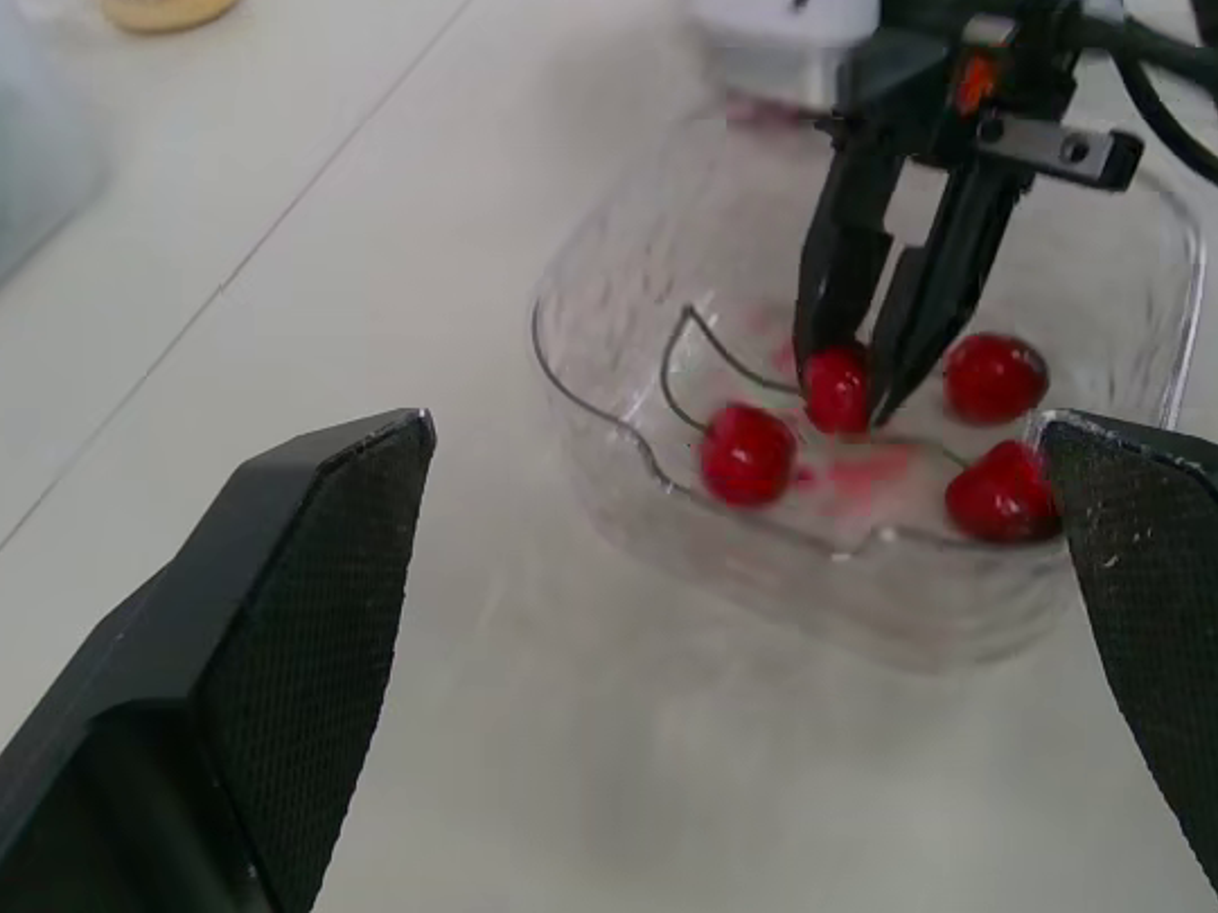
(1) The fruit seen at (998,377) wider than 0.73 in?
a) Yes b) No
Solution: a) Yes
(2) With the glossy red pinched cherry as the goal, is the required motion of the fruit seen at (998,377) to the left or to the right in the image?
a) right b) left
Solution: b) left
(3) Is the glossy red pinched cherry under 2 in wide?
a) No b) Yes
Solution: b) Yes
